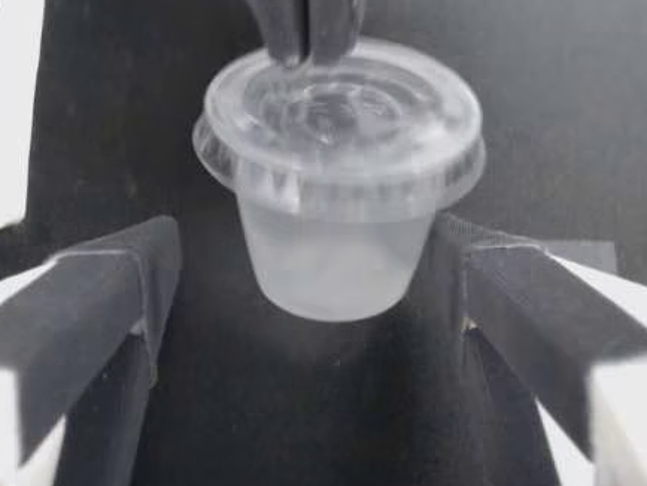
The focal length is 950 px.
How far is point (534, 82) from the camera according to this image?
0.192 meters

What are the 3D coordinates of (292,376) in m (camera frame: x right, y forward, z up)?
(-0.005, 0.166, -0.023)

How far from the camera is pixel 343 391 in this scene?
166 mm

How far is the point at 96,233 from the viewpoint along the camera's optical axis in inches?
6.68

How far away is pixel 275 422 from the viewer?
0.536 ft

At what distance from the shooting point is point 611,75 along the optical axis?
0.638ft

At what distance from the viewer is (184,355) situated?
165 mm

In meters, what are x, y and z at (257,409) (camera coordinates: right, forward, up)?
(-0.011, 0.164, -0.028)

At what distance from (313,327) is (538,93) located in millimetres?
67

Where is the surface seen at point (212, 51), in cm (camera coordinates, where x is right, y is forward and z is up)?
(-2.2, 18.4, 3.7)

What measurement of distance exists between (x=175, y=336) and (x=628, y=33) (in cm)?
11.3

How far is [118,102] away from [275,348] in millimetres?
55

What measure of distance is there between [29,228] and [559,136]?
10.3cm

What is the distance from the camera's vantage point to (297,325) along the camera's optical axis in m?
0.169

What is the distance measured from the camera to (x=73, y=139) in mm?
175

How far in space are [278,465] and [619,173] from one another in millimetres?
87

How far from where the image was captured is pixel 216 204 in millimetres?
174
